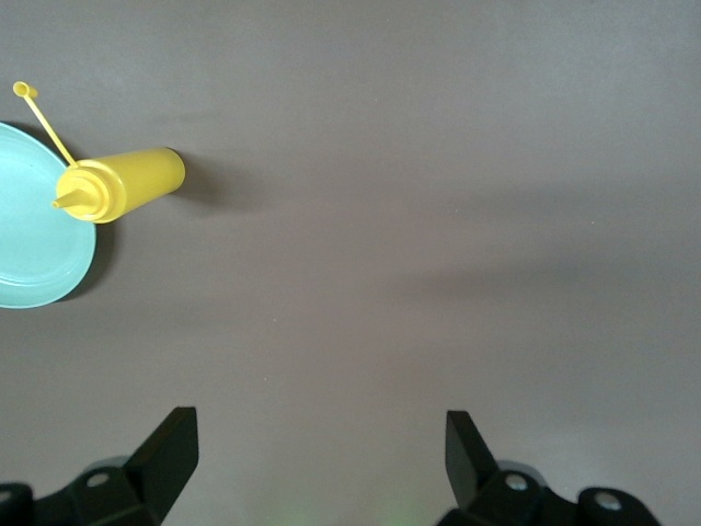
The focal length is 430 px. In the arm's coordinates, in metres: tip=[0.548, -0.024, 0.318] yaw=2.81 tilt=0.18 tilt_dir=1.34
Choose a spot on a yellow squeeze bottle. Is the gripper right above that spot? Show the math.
Yellow squeeze bottle: at (101, 189)
Spot straight below the gripper: (335, 235)
Gap right in the picture ≈ -0.167 m
Gap up in the picture ≈ 0.071 m
Picture right, in the arm's axes = (cos(yaw), sin(yaw)) = (cos(2.81), sin(2.81)) = (-0.946, 0.326)
Picture up, in the arm's axes = (-sin(yaw), cos(yaw)) = (-0.326, -0.946)
Move = gap right * picture right + gap up * picture up = -0.167 * (-0.946, 0.326) + 0.071 * (-0.326, -0.946) = (0.135, -0.122) m
Target = tip + move = (0.548, -0.024) + (0.135, -0.122) = (0.683, -0.146) m
Distance to move = sqrt(0.135^2 + (-0.122)^2) = 0.182 m
Lined up (within 0.02 m)? 0.182 >= 0.02, so no
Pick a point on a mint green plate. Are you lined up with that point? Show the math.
Mint green plate: at (47, 247)
Spot straight below the gripper: (335, 235)
Gap right in the picture ≈ -0.317 m
Gap up in the picture ≈ -0.005 m
Picture right, in the arm's axes = (cos(yaw), sin(yaw)) = (cos(2.81), sin(2.81)) = (-0.946, 0.326)
Picture up, in the arm's axes = (-sin(yaw), cos(yaw)) = (-0.326, -0.946)
Move = gap right * picture right + gap up * picture up = -0.317 * (-0.946, 0.326) + (-0.005) * (-0.326, -0.946) = (0.302, -0.099) m
Target = tip + move = (0.548, -0.024) + (0.302, -0.099) = (0.850, -0.123) m
Distance to move = sqrt(0.302^2 + (-0.099)^2) = 0.318 m
Lined up (within 0.02 m)? 0.318 >= 0.02, so no
